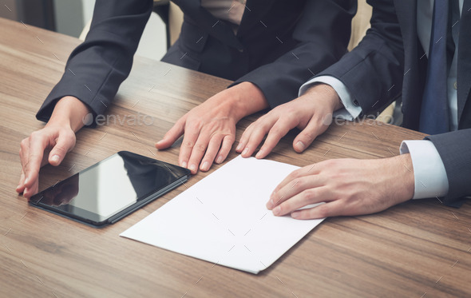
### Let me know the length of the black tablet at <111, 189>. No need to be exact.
Looks like 20 cm.

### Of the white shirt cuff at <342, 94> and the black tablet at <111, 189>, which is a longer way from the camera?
My answer is the white shirt cuff.

